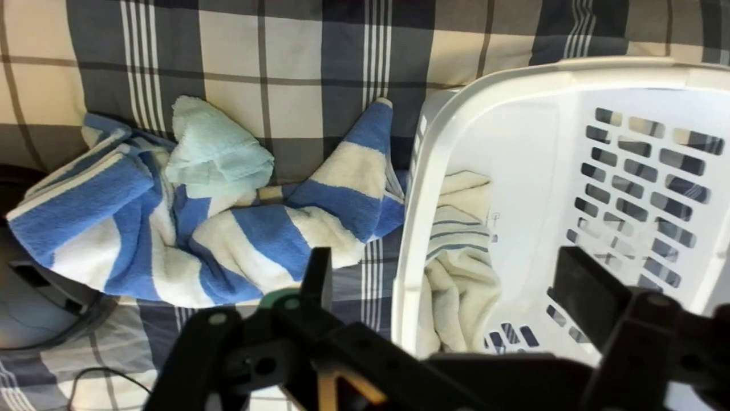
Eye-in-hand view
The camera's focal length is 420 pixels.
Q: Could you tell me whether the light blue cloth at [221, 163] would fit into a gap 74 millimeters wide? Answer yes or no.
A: no
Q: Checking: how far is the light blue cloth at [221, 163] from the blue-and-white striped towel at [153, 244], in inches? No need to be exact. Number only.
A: 6
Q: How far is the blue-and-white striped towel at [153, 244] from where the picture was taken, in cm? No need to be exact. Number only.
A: 58
